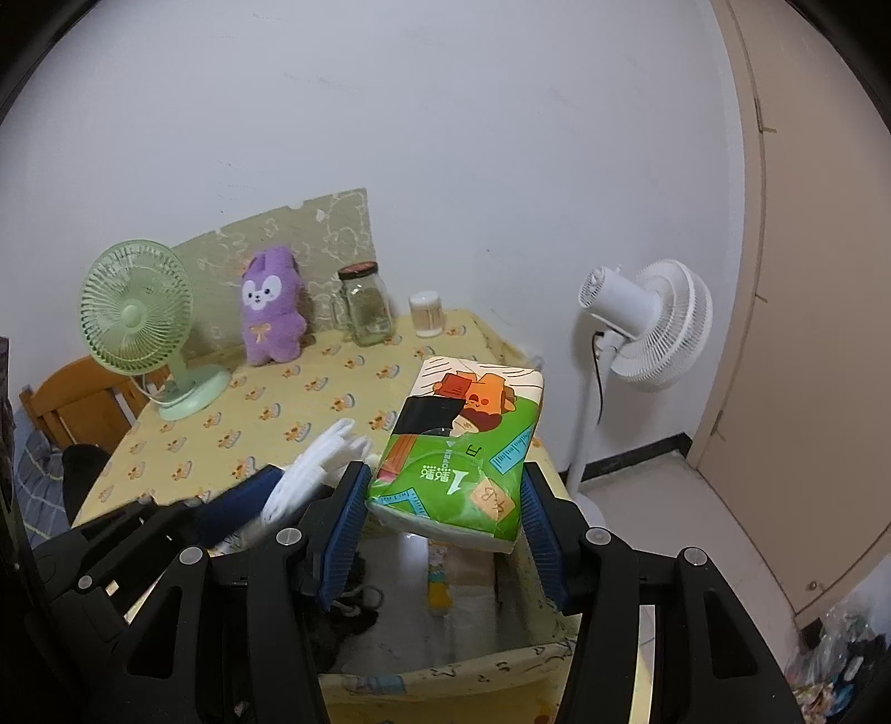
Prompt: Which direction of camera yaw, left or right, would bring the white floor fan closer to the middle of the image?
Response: Right

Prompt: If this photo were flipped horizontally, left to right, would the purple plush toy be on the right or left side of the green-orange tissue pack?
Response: Right

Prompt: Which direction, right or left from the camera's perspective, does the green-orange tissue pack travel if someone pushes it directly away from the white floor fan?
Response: Left

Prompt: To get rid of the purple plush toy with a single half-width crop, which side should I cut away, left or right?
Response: Left

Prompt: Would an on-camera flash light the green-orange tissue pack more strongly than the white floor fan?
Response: Yes

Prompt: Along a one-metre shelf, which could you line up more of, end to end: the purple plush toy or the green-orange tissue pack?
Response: The green-orange tissue pack

